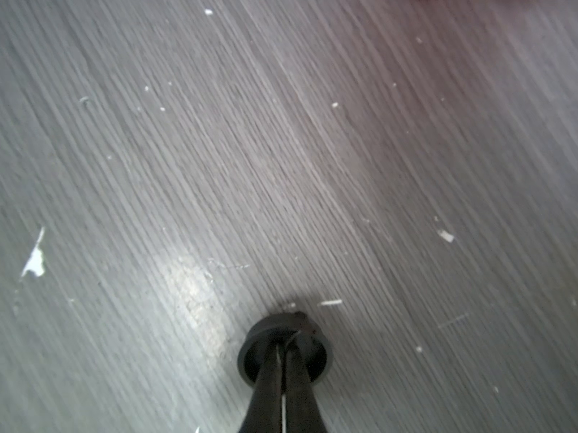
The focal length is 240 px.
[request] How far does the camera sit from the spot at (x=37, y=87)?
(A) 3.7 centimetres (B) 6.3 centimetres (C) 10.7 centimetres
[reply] C
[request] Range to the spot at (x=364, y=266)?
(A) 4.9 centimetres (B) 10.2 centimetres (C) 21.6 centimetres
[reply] B
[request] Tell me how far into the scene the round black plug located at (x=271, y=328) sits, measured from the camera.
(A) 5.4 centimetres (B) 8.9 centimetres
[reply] B
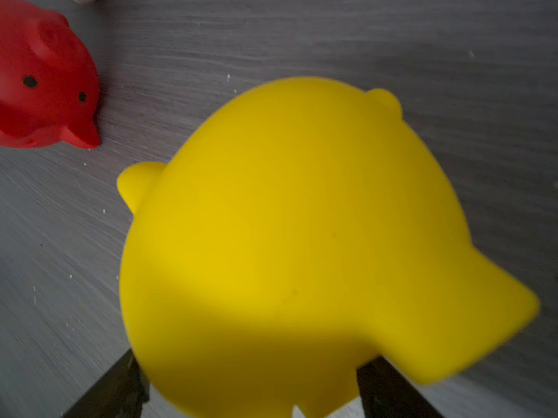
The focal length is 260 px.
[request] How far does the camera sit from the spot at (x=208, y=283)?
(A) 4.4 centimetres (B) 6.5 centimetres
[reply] B
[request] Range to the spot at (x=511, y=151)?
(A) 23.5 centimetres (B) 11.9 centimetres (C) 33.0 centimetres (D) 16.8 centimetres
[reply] B
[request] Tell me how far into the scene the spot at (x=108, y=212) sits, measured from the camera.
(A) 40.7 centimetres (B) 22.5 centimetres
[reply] B
